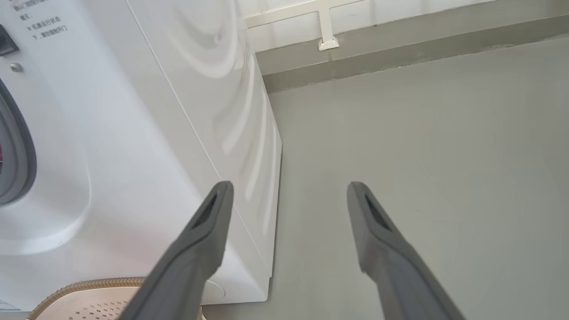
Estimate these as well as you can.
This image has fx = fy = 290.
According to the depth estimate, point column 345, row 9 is 1155 mm from the camera.
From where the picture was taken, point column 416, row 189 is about 599 mm away.
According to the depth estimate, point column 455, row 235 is 503 mm from the camera.
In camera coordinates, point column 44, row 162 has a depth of 300 mm.
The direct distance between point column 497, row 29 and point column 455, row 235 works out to 792 mm.
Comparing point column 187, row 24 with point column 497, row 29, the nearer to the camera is point column 187, row 24.
